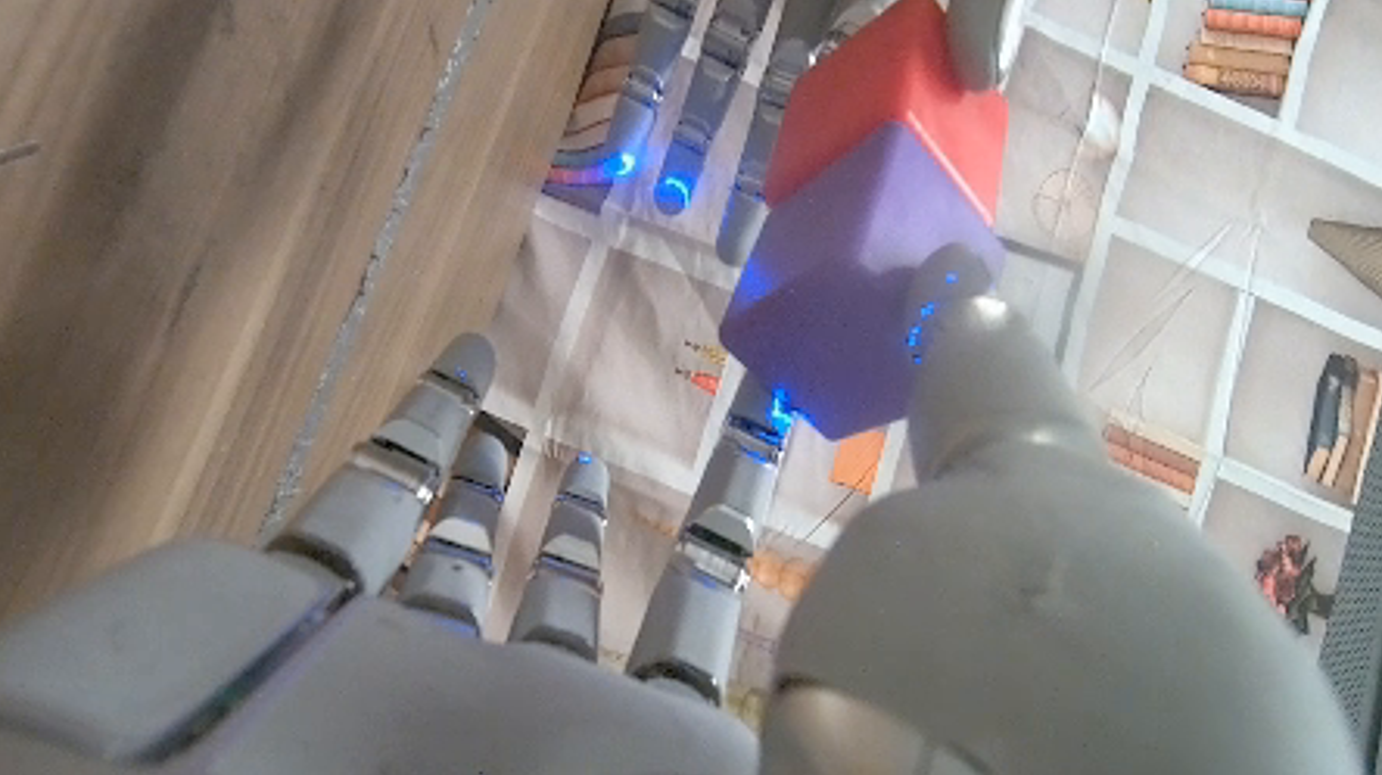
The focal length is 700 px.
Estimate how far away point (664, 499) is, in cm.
60.1
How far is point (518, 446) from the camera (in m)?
0.597
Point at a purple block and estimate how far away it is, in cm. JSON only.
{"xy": [817, 322], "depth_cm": 13.4}
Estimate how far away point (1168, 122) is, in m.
0.660
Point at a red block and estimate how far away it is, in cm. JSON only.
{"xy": [894, 88], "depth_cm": 13.5}
